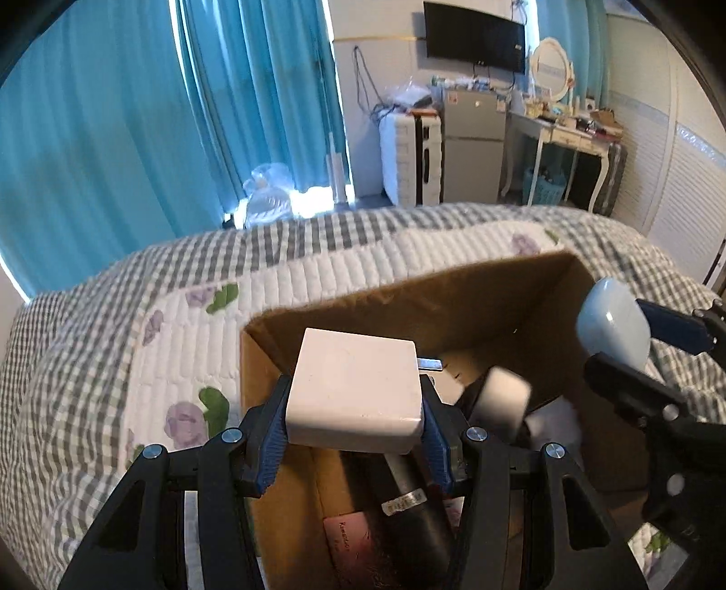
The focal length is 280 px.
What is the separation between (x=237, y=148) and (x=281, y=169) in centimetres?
40.6

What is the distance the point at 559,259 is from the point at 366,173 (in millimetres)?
1892

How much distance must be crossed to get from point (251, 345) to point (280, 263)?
189 millimetres

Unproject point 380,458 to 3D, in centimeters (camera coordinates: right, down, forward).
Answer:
(1.9, 9.9, 16.8)

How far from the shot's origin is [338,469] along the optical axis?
183 millimetres

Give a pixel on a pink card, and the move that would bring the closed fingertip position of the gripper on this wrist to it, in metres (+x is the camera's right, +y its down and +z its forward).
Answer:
(352, 540), offset (0.000, 0.123, 0.013)

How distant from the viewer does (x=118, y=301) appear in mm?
274

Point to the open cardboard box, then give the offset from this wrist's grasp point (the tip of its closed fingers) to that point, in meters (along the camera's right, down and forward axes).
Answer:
(409, 295), offset (0.030, -0.043, 0.014)

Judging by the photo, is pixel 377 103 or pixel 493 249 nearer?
pixel 493 249

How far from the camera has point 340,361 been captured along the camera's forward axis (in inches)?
4.24

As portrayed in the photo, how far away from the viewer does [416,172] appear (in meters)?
1.400

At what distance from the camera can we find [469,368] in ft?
0.704

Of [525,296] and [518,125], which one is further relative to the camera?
[518,125]

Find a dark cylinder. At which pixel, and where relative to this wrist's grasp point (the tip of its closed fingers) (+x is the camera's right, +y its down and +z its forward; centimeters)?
(418,504), offset (4.2, 8.9, 1.3)

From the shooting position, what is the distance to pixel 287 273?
28.9cm

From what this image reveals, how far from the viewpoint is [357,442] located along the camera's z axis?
93mm

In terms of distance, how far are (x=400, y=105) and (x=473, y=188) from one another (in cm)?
67.3

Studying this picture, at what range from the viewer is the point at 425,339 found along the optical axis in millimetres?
190

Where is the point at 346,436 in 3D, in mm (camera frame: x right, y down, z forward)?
(-2, 44, 91)

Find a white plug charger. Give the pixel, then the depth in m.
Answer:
(356, 390), 0.098 m
